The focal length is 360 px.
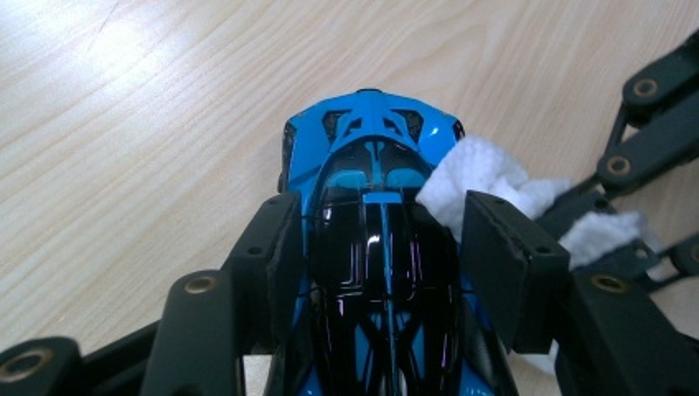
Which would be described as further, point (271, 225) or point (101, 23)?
point (101, 23)

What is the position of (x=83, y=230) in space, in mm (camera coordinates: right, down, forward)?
(-103, 12, 137)

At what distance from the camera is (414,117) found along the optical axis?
0.137m

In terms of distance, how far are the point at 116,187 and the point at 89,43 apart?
0.303ft

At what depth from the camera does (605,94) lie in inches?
6.90

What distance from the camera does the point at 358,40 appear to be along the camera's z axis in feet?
0.618

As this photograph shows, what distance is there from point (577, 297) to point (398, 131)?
3.43 inches

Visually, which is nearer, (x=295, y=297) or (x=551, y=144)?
(x=295, y=297)

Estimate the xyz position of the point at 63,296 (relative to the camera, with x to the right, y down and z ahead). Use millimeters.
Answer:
(-102, 35, 126)

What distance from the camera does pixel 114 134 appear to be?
0.517 feet

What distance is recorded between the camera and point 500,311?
0.075 meters

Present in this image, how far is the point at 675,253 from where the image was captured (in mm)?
89

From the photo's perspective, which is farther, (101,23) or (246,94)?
(101,23)

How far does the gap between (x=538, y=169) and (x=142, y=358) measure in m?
0.155

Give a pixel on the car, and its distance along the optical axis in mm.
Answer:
(371, 141), 130 mm

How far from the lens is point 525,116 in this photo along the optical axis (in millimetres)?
167

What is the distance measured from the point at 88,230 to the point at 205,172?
0.158 ft

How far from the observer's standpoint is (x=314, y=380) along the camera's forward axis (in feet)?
0.262
